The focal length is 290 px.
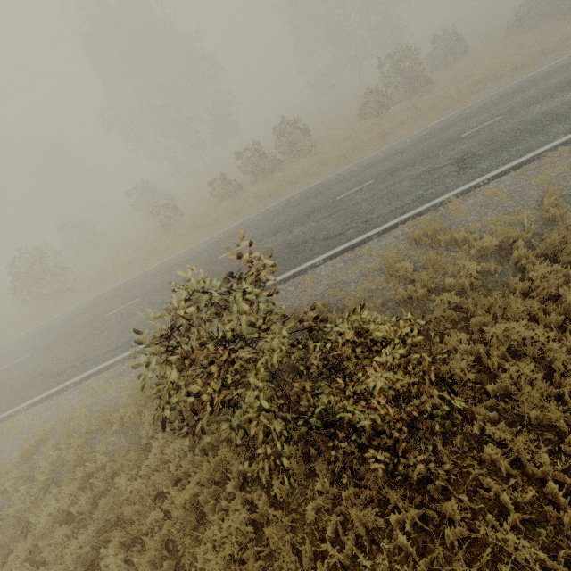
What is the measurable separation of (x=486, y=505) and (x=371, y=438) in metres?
1.71

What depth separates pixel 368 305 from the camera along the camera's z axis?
7.15m

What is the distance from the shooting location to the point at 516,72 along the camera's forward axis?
16.0m

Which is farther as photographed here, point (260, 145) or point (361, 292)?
point (260, 145)

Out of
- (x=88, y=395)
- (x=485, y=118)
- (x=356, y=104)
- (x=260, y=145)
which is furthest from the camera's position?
(x=356, y=104)

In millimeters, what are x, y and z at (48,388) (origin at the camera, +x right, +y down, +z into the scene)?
(-8621, 3750, 10391)

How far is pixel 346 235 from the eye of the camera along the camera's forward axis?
9.98 metres

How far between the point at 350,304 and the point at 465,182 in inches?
252

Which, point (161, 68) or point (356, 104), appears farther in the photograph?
point (161, 68)

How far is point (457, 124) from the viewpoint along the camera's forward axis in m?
13.4

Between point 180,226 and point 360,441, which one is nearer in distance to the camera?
point 360,441

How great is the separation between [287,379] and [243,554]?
2845mm

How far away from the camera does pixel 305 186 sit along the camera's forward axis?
1644 centimetres

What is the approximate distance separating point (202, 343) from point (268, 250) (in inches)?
303

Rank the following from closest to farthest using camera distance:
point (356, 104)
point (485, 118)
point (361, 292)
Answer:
point (361, 292) < point (485, 118) < point (356, 104)

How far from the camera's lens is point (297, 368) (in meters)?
6.77

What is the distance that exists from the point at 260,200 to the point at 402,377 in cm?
1570

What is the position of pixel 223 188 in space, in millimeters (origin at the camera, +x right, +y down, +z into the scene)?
(-4435, -6924, 20422)

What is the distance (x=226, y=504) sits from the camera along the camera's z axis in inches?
198

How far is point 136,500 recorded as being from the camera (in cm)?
537

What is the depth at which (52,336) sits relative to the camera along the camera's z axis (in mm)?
13883
